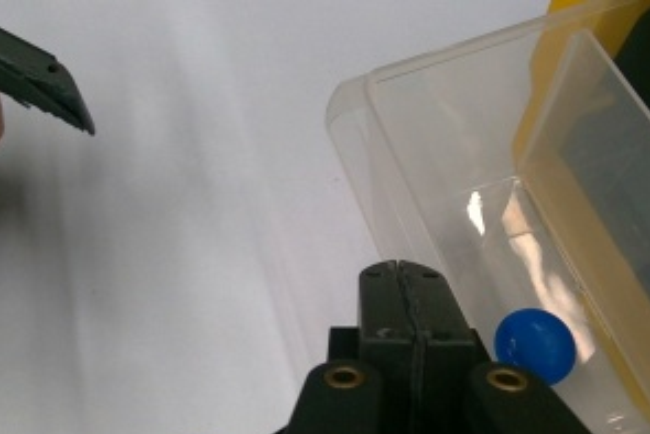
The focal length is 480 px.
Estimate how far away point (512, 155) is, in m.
0.217
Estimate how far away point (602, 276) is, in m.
0.195
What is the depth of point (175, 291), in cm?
21.7
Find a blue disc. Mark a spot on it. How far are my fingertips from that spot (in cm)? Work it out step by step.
Where the fingertips would meet: at (387, 300), depth: about 11.2 cm
Blue disc: at (534, 342), depth: about 17.3 cm
Ahead = object depth - fingertip depth = 17.3 - 11.2 = 6.1 cm
Right of the fingertips: about 5.8 cm
Down from the fingertips: about 2.0 cm
Total distance = sqrt(ahead^2 + right^2 + down^2) = sqrt(6.1^2 + 5.8^2 + 2.0^2) = 8.7 cm
